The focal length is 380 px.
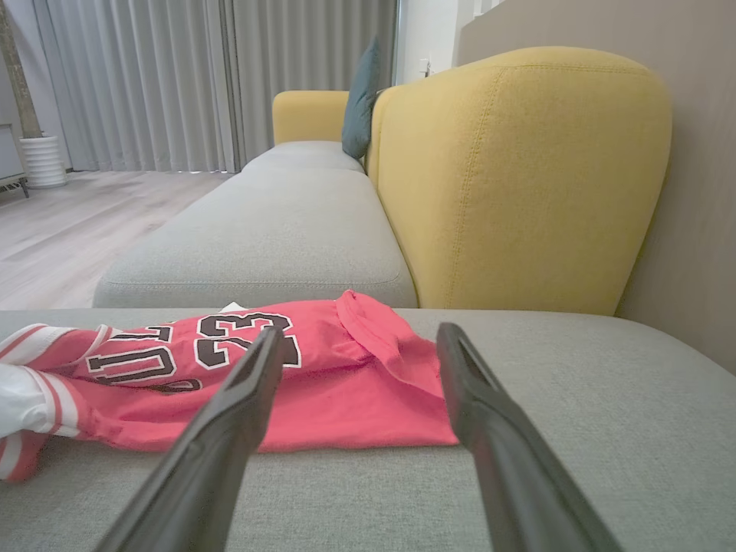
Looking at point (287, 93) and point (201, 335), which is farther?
point (287, 93)

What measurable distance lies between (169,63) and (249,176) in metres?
2.786

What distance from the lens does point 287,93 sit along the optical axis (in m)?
2.784

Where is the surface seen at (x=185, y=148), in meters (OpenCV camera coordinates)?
(-1.719, -1.197, 3.577)

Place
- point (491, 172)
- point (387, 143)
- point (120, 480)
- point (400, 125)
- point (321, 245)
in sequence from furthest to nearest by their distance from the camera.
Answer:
point (387, 143) > point (400, 125) > point (321, 245) > point (491, 172) > point (120, 480)

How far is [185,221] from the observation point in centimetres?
83.1

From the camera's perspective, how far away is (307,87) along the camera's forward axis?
3476 millimetres

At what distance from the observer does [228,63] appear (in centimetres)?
334.2

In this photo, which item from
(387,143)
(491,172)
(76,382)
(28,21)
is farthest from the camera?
(28,21)

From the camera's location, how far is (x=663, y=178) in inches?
22.38

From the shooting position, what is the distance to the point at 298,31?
130.38 inches

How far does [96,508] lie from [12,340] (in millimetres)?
134

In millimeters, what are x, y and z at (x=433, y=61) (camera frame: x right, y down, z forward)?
(340, -1115, 2062)

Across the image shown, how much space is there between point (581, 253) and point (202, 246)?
628 millimetres

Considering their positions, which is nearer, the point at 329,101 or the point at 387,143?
the point at 387,143

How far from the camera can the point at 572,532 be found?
5.3cm

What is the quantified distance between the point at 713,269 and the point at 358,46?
138.95 inches

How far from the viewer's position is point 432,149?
25.45 inches

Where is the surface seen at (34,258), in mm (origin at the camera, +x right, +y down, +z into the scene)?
(-1436, -78, 1557)

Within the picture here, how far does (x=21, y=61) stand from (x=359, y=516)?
14.094 feet

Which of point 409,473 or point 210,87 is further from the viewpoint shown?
point 210,87

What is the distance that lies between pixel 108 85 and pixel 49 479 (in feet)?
13.733

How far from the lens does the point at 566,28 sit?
0.845m
